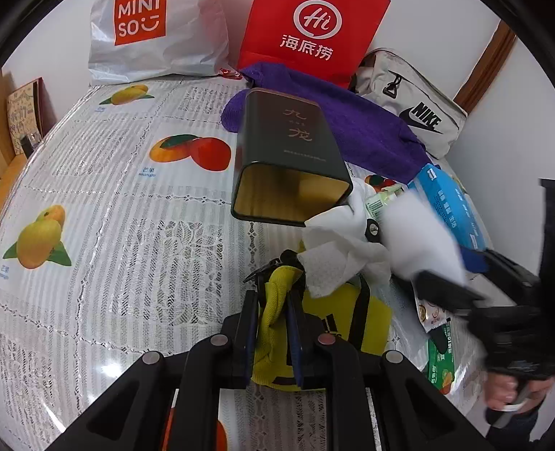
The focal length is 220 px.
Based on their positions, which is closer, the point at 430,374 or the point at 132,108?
the point at 430,374

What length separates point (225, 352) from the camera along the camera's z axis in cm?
7.0

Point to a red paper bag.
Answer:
(311, 29)

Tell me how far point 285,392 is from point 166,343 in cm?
8.2

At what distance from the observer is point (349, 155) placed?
0.864ft

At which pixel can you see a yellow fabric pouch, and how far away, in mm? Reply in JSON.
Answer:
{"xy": [341, 320], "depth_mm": 127}

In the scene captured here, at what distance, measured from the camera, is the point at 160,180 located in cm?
17.2

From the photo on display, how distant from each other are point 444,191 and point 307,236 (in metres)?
0.220

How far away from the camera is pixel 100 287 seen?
0.110 meters

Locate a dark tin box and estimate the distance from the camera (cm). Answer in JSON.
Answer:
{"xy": [289, 163], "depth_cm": 13.5}

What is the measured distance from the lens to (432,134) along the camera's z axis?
416mm

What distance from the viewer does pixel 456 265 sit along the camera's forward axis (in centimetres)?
10.1

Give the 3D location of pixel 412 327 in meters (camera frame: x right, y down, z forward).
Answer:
(0.129, 0.094, 0.166)

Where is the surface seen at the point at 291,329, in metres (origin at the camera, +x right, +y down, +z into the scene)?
(0.006, 0.044, 0.087)

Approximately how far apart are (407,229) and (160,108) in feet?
0.972

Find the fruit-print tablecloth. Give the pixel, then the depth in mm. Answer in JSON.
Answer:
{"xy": [105, 243], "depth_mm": 127}

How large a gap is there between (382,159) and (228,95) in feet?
0.780

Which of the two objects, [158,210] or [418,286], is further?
[158,210]

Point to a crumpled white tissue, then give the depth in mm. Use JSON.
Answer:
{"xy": [341, 250], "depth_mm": 132}

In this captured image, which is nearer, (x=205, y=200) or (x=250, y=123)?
(x=250, y=123)

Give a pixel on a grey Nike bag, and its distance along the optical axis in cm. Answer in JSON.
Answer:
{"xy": [416, 105], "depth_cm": 37.7}

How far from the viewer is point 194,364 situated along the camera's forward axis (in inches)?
2.36

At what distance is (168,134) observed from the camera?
0.671ft
